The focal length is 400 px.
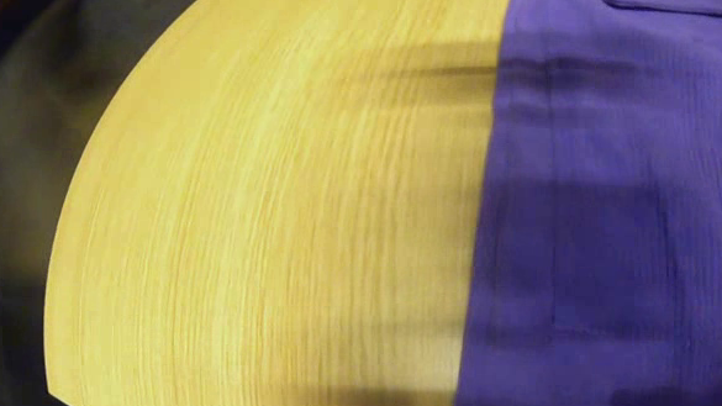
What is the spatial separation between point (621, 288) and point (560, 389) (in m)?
0.042

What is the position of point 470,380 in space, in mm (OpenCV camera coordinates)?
(32, 63, 108)

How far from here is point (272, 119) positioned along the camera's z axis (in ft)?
0.625

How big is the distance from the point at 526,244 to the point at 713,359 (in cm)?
7.7

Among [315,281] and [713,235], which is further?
[315,281]

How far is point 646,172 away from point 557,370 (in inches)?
3.32

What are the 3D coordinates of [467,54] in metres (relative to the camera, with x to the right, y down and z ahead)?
(0.039, -0.077, 0.163)

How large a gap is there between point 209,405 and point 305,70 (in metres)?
0.181

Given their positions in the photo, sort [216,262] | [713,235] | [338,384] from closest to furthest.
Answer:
[713,235], [338,384], [216,262]

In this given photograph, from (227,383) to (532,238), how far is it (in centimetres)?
13.9

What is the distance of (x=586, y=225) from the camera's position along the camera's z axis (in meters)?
0.112

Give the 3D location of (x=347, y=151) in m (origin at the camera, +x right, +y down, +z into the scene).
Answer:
(-0.007, -0.024, 0.164)

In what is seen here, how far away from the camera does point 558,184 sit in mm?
122

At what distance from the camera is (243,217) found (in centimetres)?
17.3

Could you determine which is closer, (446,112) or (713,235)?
(713,235)

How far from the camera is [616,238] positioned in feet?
0.349

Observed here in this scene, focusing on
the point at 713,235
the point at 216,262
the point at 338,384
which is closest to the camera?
the point at 713,235

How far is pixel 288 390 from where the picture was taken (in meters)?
0.135

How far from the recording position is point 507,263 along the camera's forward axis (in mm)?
117

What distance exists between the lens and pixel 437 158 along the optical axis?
14.6 centimetres

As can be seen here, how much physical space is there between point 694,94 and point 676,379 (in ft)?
0.427

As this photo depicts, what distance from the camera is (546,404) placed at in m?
0.094

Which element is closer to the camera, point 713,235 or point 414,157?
point 713,235
